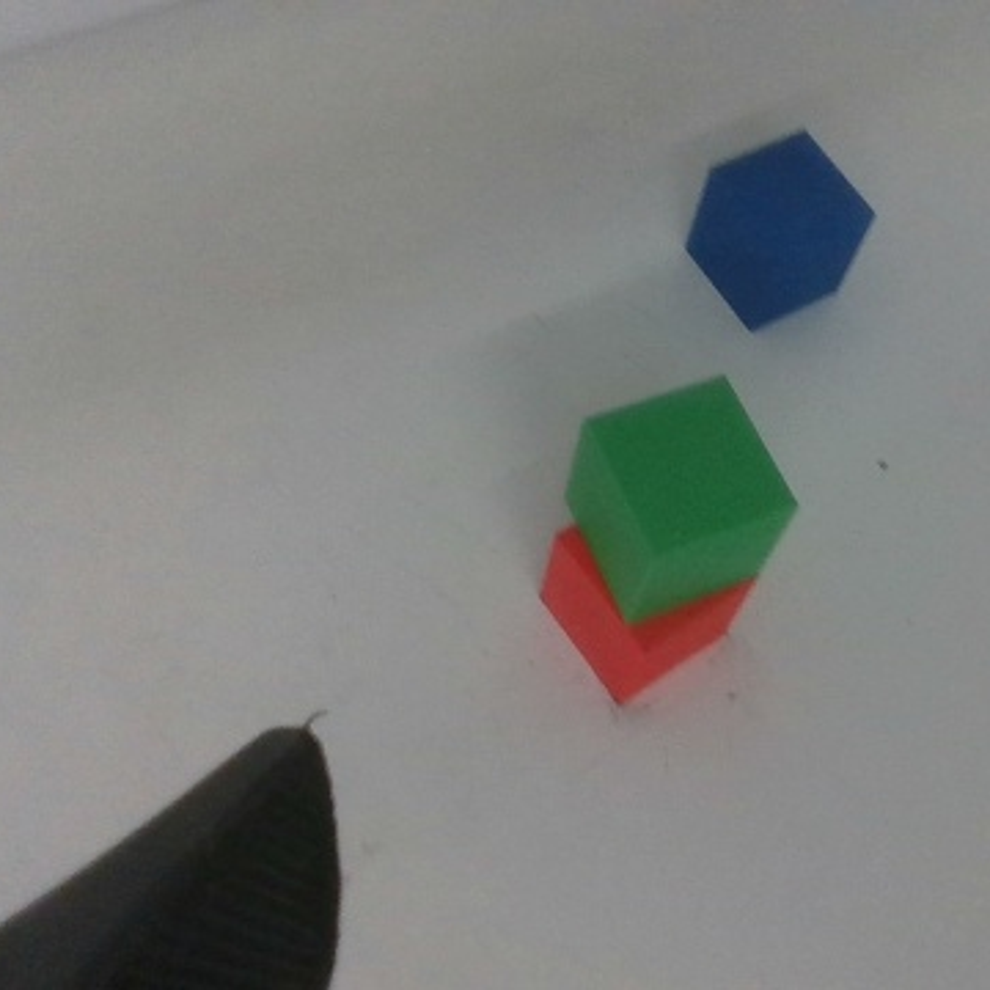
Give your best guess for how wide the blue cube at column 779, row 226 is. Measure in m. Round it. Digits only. 0.07
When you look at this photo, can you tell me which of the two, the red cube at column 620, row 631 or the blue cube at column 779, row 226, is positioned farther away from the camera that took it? blue cube
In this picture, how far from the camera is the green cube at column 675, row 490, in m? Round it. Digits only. 0.37
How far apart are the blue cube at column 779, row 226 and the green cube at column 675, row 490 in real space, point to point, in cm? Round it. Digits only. 18
